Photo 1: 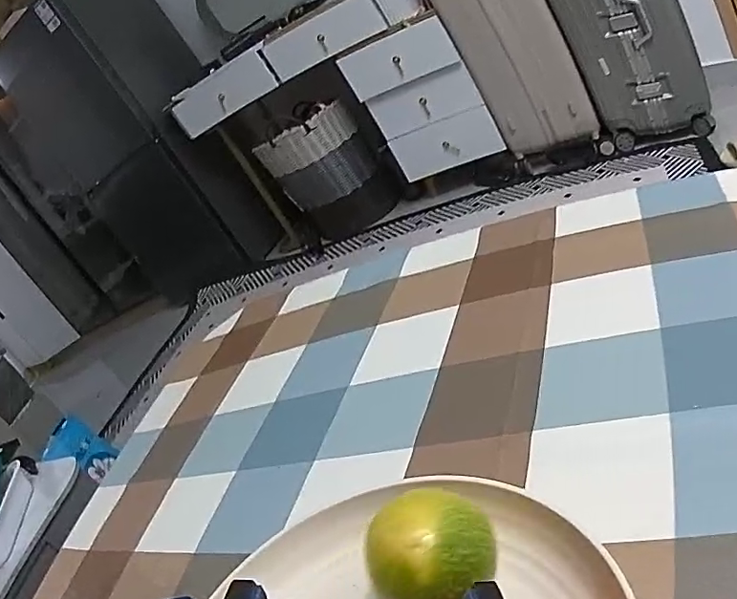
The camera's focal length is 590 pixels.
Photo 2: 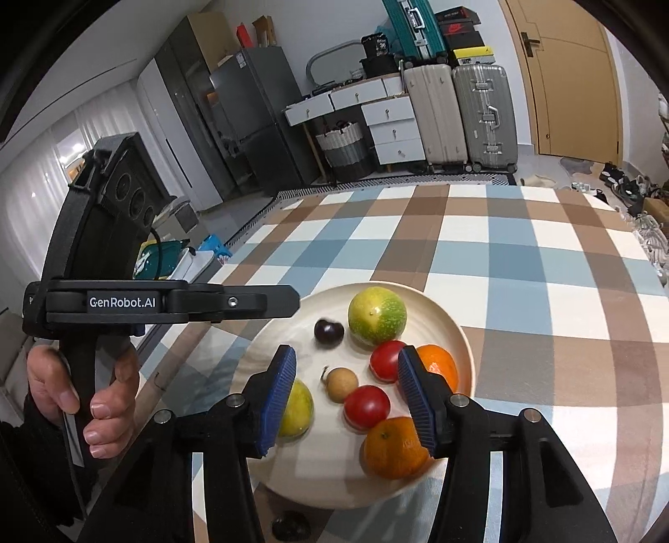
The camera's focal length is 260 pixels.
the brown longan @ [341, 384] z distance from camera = 17 centimetres
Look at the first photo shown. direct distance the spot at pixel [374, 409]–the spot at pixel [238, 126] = 196 centimetres
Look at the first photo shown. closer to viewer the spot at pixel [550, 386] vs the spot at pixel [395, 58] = the spot at pixel [550, 386]
